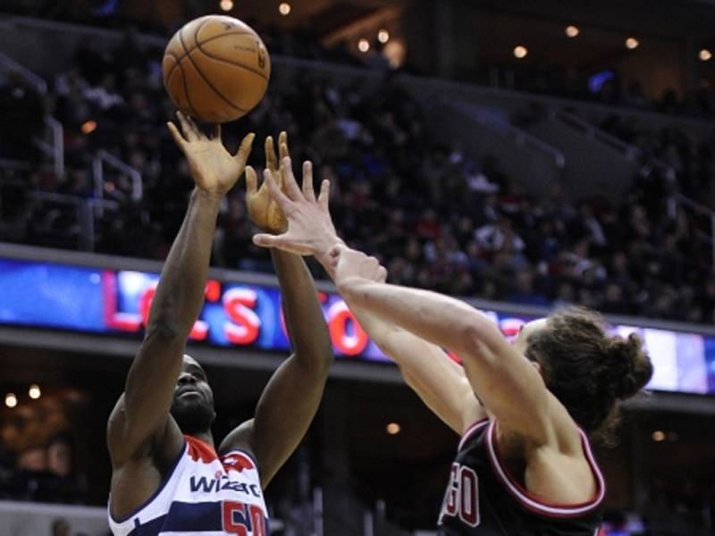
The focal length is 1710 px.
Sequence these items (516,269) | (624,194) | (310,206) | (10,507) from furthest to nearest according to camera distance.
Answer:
(624,194), (516,269), (10,507), (310,206)

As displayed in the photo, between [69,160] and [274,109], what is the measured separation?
4537mm

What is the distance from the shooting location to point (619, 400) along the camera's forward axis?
166 inches

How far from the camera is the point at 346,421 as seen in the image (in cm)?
2114

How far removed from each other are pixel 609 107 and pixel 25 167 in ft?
45.3

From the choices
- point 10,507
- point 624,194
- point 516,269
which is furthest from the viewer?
point 624,194

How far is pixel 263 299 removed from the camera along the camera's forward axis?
1728 cm

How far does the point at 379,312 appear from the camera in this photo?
3986 mm

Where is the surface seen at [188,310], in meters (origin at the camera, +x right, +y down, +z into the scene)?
(-0.49, 0.12, 4.89)

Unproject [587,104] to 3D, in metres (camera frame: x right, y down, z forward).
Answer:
(3.83, -2.73, 28.38)

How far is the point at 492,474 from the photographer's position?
4.05m

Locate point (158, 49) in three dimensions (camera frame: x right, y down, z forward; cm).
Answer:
(-269, -295, 2305)

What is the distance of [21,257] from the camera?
16.0 m

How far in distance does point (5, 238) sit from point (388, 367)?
465cm

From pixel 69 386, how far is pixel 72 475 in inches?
43.9

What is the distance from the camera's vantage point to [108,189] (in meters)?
17.5

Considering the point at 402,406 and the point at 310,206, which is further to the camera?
the point at 402,406

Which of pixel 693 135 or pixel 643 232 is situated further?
pixel 693 135

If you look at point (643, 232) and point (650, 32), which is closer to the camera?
point (643, 232)

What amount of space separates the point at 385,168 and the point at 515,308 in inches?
165

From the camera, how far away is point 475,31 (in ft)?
99.2

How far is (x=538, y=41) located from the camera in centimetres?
3152

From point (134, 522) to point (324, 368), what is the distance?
3.01 ft
